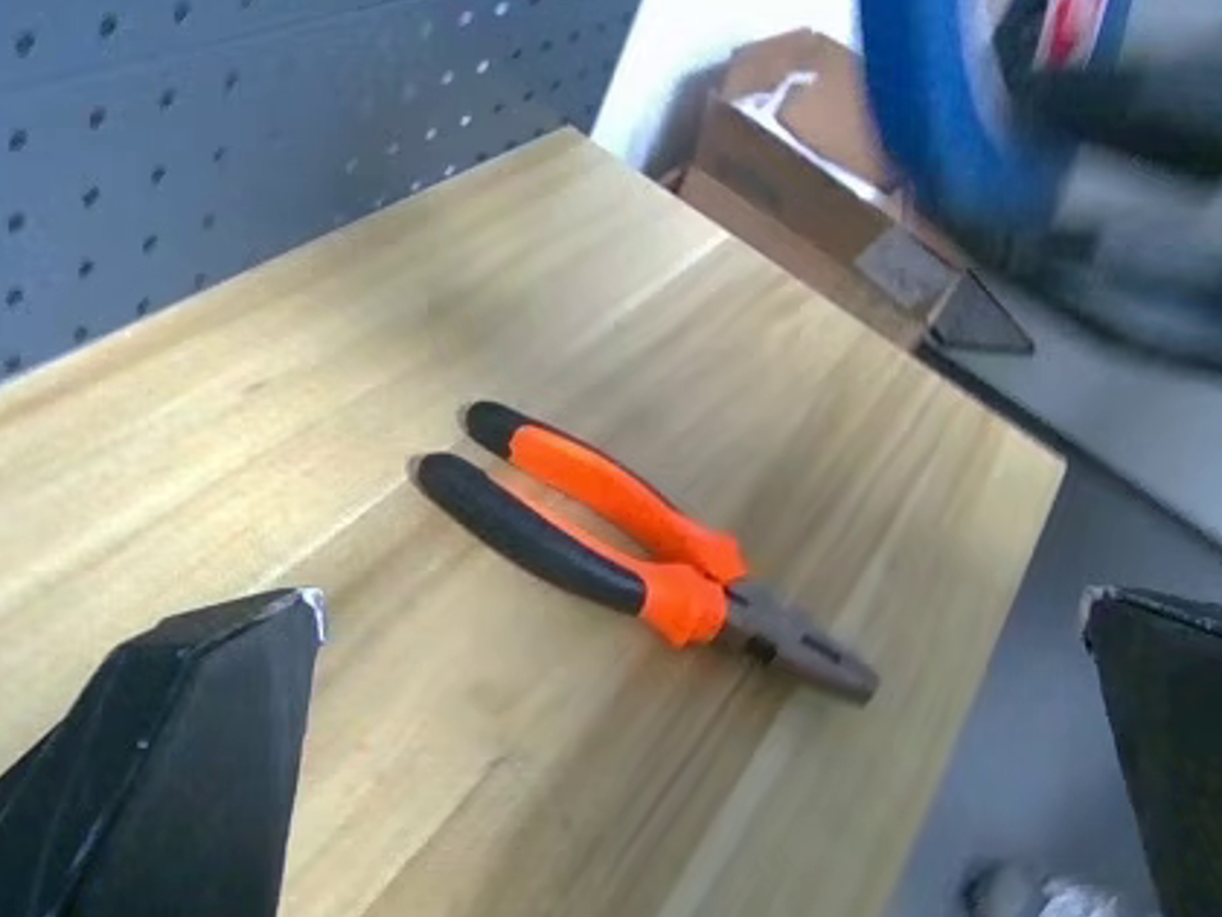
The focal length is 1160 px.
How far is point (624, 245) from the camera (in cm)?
49.6
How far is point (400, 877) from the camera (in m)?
0.27
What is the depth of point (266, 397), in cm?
35.9
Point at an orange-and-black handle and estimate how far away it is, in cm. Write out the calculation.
Location: (676, 598)
Endpoints: (413, 473), (722, 623)
Size in pixels = √((722 - 413)² + (623 - 473)²) = 343 px
Real size ≈ 10.4 cm
Distance from the camera = focal length · real size / size in pixels = 1160 · 10.4 / 343 = 35.2 cm
